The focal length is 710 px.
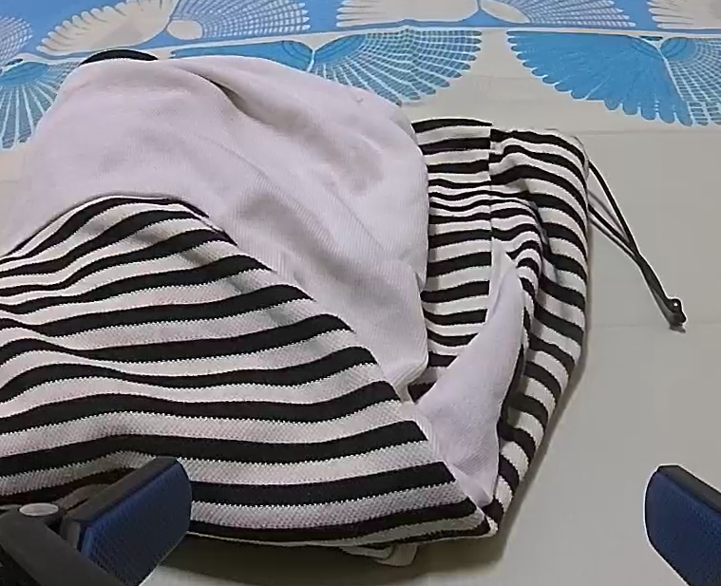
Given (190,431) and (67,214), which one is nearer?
(190,431)

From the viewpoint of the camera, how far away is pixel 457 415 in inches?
10.76

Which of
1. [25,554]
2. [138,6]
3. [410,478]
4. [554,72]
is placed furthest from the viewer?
[138,6]

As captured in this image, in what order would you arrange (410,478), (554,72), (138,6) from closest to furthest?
(410,478) → (554,72) → (138,6)

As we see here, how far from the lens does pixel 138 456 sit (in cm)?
25.1

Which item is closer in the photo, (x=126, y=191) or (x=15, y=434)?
(x=15, y=434)

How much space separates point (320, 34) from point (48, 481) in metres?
0.48

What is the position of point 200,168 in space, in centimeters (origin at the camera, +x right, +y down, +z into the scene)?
(-7.6, -5.8, 32.7)

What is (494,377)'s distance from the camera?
0.29 m

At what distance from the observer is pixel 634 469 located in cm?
30.1

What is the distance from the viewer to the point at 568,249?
0.36 m

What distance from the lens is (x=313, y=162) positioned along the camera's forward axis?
36.1cm

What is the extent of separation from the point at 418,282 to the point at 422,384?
0.165 ft

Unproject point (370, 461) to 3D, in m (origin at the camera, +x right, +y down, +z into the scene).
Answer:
(0.003, 0.060, 0.250)

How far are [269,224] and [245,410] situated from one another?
87 millimetres

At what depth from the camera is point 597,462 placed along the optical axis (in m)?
0.30

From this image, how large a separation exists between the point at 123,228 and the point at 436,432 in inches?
6.34

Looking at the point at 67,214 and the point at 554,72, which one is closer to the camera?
the point at 67,214

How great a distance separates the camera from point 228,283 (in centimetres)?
28.4

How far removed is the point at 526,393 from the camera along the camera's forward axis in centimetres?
30.7

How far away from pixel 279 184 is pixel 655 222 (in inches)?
9.32

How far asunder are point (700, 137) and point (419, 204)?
261mm

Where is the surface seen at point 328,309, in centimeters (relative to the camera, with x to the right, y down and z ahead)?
(-1.3, 0.6, 29.0)
